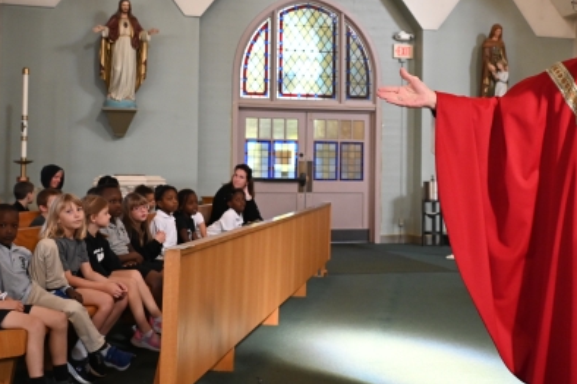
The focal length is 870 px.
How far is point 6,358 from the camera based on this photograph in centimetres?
391

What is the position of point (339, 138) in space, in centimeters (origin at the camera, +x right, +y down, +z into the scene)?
(74, -77, 1251)

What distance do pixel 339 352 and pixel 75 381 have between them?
64.2 inches

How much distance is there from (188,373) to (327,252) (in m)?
5.40

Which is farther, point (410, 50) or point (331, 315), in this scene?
point (410, 50)

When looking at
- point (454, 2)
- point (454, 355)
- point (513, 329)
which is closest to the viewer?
point (513, 329)

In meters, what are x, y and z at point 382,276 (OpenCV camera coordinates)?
(0.97, 0.85, 8.88)

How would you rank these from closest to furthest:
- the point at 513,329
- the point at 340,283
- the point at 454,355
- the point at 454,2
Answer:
1. the point at 513,329
2. the point at 454,355
3. the point at 340,283
4. the point at 454,2

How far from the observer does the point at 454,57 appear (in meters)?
12.3

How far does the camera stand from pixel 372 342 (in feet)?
18.6

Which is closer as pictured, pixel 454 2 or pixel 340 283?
pixel 340 283

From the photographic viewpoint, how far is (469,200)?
106 inches

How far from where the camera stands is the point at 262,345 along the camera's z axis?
5.55m

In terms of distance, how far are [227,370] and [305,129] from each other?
7.81m

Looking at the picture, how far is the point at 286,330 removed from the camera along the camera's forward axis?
6043mm

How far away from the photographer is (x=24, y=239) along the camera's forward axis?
5.21 m

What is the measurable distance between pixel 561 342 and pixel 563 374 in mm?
87

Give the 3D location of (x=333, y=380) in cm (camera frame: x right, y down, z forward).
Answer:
(24, 99, 467)

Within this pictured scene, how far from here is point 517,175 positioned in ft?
8.60

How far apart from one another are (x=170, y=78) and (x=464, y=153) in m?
9.04

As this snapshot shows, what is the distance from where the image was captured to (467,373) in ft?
16.0

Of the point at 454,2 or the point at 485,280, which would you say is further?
the point at 454,2

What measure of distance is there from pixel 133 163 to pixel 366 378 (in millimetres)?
7187
